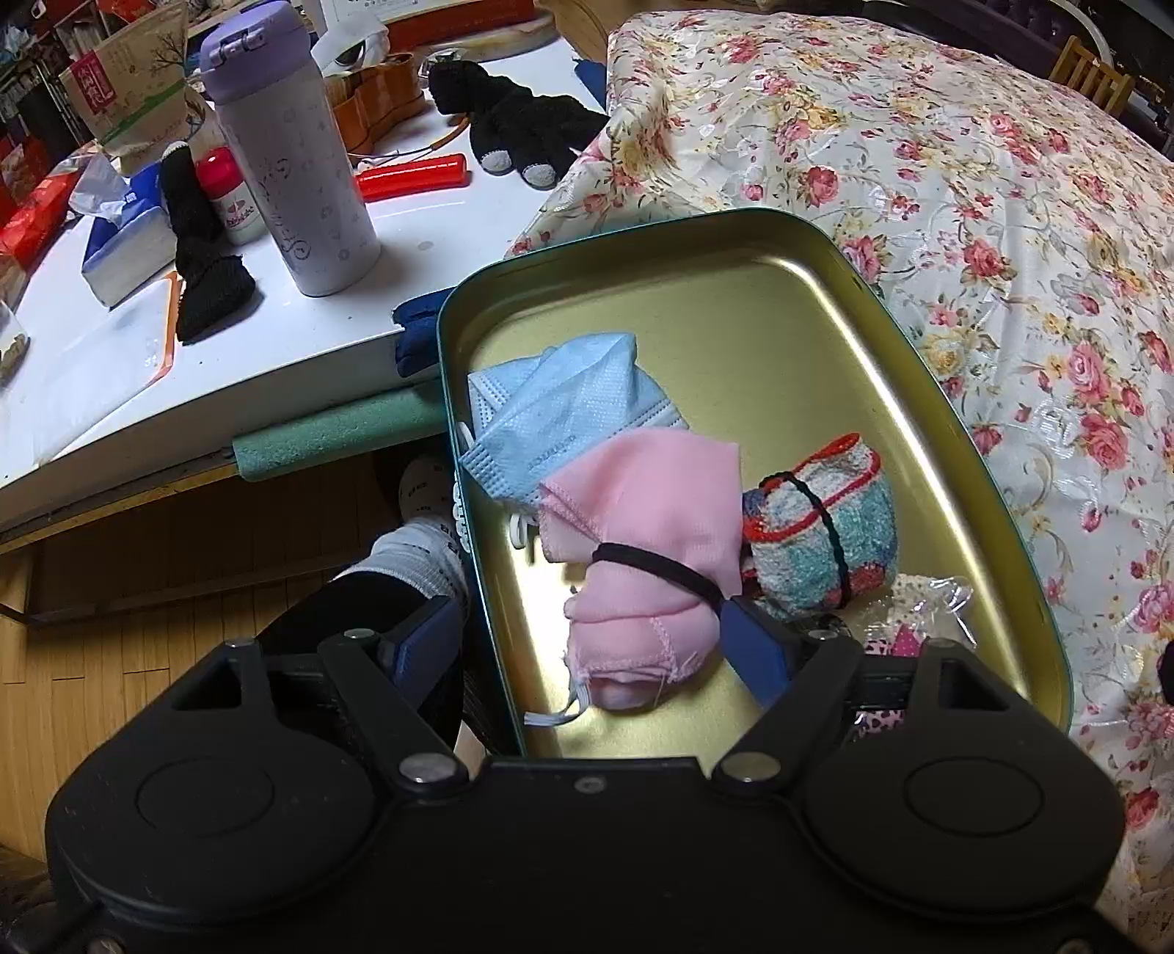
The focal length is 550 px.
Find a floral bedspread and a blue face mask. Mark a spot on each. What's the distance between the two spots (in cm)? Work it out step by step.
Floral bedspread: pixel (1009, 220), depth: about 20.3 cm
Blue face mask: pixel (548, 409), depth: about 19.6 cm
Offset across the image: about 26.2 cm
Depth offset = 20.3 - 19.6 = 0.7 cm
Total distance = sqrt(offset across the image^2 + depth offset^2) = sqrt(26.2^2 + 0.7^2) = 26.2 cm
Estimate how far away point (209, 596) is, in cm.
50.1
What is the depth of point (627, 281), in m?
0.272
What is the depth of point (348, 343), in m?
0.284
